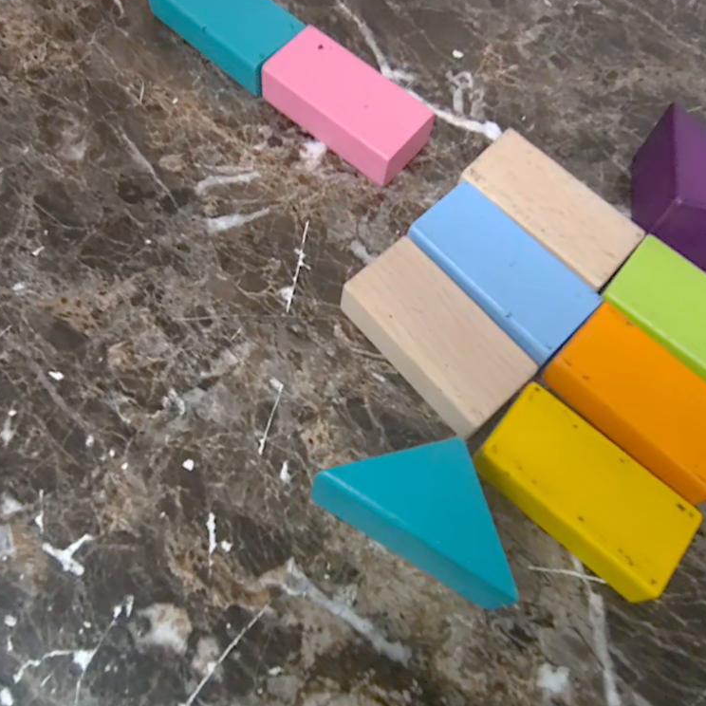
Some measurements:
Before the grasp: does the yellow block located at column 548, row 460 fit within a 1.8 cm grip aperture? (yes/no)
No.
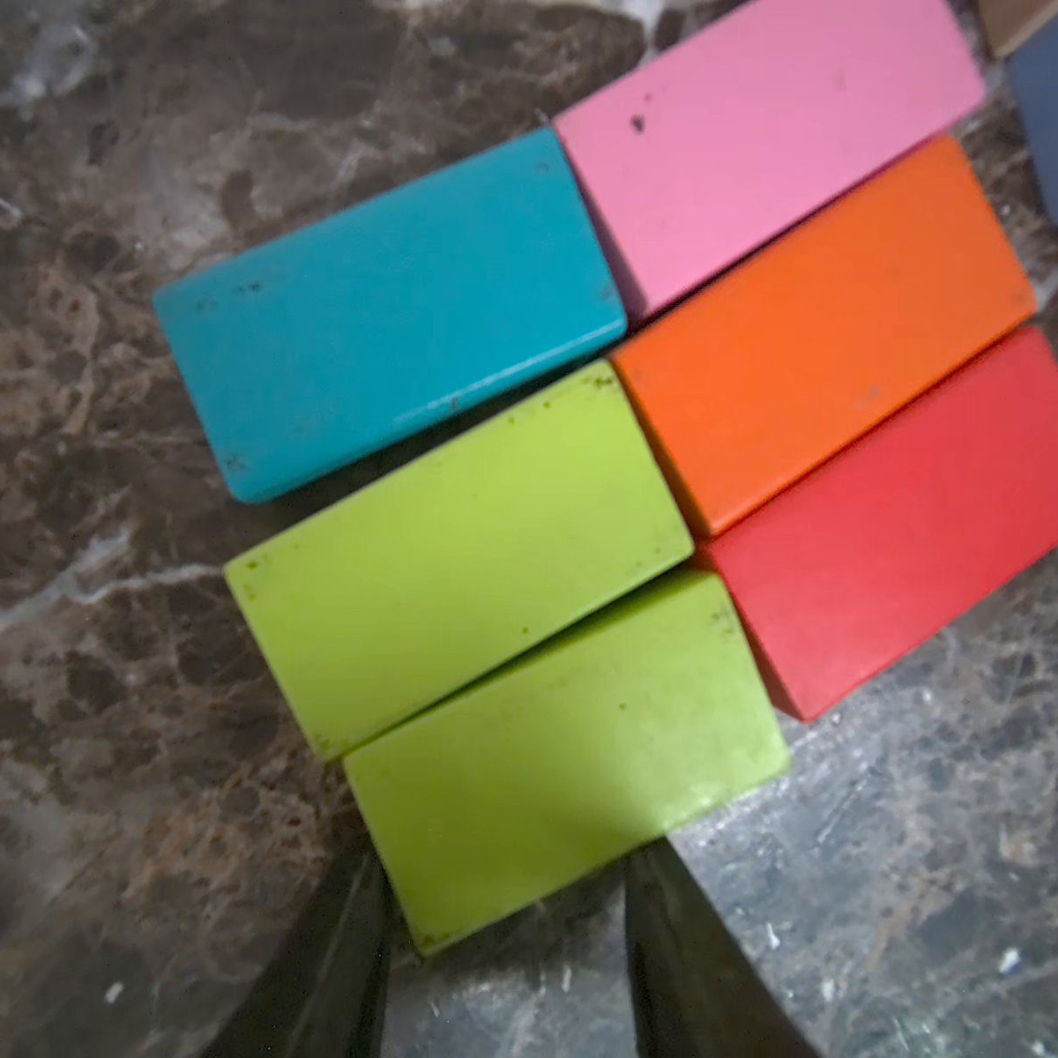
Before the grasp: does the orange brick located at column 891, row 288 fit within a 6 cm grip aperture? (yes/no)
Yes.
